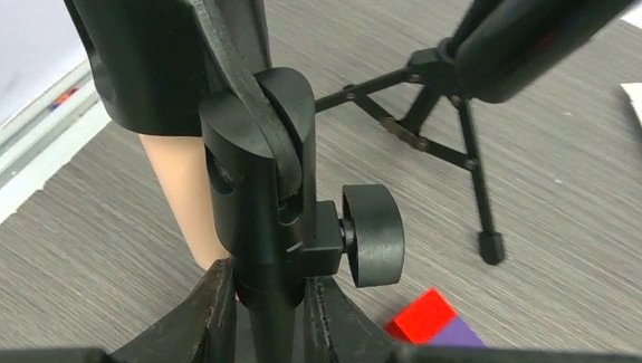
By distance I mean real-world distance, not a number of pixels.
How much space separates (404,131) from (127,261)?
198 mm

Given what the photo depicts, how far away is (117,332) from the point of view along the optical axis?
9.51 inches

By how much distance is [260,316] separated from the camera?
135 mm

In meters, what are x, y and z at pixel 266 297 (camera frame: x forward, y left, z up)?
(0.128, 0.015, -0.031)

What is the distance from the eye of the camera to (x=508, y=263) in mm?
321

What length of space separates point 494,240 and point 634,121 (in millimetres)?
203

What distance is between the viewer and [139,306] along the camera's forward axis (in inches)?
9.89

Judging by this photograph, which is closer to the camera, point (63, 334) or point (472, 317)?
point (63, 334)

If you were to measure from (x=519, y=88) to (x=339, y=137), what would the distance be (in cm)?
14.2

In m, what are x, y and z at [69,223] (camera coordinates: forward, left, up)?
(0.268, 0.147, -0.024)

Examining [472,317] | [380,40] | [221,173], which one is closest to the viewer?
[221,173]

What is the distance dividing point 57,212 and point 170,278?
7.9 centimetres

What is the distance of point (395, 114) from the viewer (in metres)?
0.371

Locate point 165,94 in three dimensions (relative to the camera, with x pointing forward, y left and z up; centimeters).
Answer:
(10.1, 3.3, 1.8)

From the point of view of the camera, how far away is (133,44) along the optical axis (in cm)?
9.4

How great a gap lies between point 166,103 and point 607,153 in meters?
0.388

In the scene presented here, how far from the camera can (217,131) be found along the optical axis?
93 millimetres

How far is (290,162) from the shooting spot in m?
0.099

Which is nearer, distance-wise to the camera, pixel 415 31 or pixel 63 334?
pixel 63 334

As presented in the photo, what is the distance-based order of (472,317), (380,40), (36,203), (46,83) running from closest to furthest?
(36,203) < (472,317) < (46,83) < (380,40)

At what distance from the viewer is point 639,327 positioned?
31.6 cm

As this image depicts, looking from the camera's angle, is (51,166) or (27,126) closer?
(51,166)
